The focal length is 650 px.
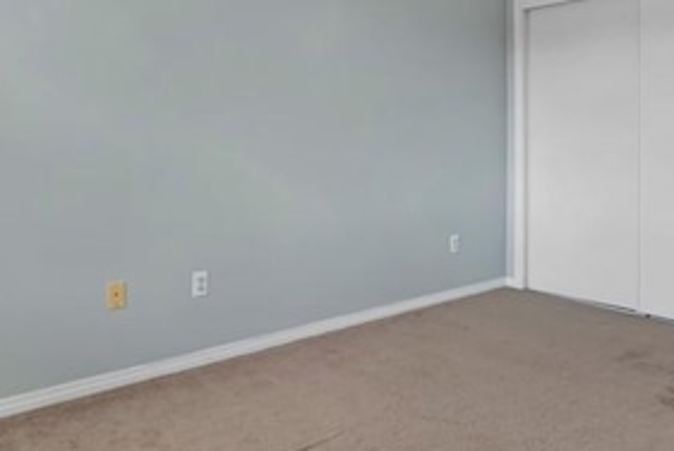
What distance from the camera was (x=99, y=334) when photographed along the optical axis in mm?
3089

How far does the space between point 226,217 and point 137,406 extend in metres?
0.89

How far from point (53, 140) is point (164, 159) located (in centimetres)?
45

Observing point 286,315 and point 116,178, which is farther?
point 286,315

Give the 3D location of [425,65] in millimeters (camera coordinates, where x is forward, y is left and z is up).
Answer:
(3955, -570, 1014)

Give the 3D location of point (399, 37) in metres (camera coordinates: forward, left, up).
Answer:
(3.81, -0.39, 1.15)

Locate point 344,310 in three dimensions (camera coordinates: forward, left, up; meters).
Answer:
(3.80, -0.08, -0.45)

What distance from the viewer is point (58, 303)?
2.98 metres

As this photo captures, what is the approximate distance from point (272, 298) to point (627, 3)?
105 inches

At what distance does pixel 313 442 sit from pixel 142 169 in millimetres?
1413

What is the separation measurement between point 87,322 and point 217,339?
1.95 ft

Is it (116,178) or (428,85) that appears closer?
(116,178)

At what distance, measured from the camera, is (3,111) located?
9.02 feet

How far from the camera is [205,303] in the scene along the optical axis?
3.34m

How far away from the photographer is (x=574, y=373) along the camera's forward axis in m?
2.94

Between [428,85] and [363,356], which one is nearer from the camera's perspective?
[363,356]

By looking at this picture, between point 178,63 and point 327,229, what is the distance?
1.17 meters

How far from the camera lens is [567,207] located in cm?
412

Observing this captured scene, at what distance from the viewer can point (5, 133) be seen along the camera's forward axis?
109 inches

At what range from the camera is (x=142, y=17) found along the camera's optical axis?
2.99m

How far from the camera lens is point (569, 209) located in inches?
162
